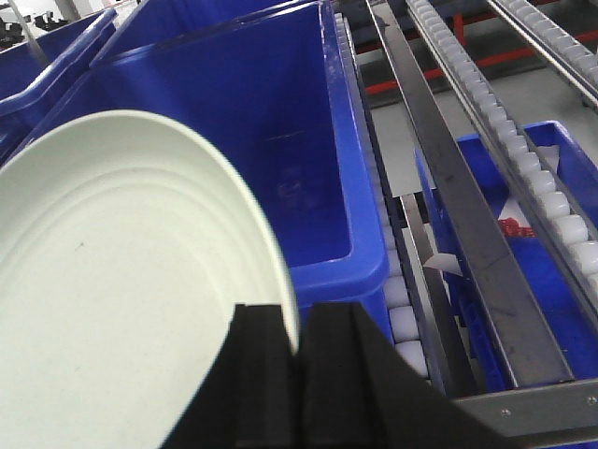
What's the z-distance of the green plate at (121, 281) from the camera?
(1) 18.4 centimeters
(2) 27.5 centimeters
(3) 12.3 centimeters
1
How far is the point at (301, 258) located from the green plate at (121, 281)?
(1) 32.7 centimeters
(2) 70.9 centimeters
1
The point at (12, 409) or the point at (301, 258): which one is farther away from the camera?
(1) the point at (12, 409)
(2) the point at (301, 258)
2
